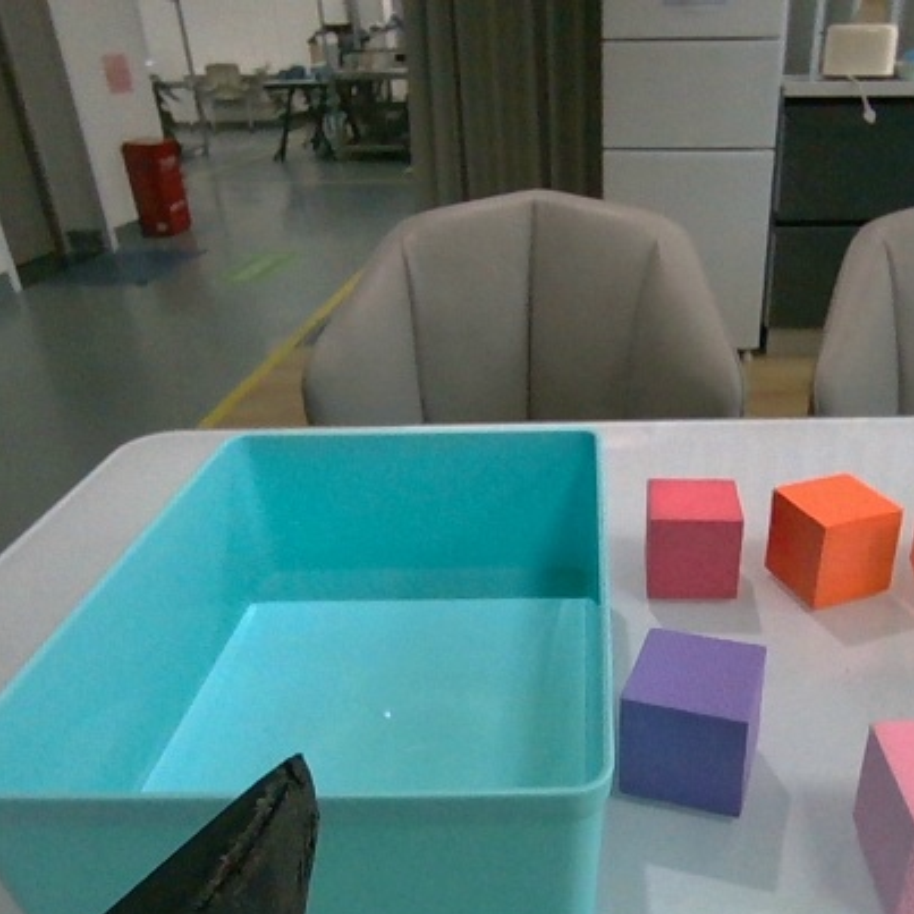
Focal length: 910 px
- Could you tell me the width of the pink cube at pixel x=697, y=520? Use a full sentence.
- Edge to edge, the pink cube at pixel x=697, y=520 spans 2.3 inches.
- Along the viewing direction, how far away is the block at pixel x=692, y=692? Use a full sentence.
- From where the picture was taken, the block at pixel x=692, y=692 is about 16.0 inches away.
